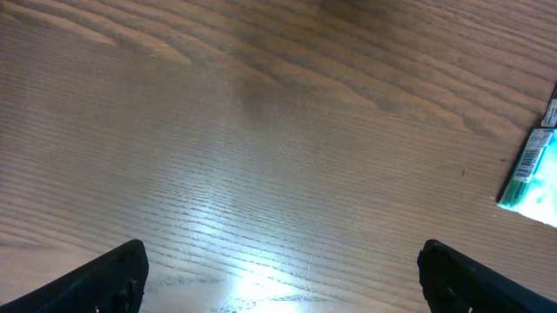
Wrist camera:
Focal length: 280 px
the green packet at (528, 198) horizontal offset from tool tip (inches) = right: 8
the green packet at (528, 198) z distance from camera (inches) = 9
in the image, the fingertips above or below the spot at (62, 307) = above
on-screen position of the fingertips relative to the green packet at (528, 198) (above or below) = below
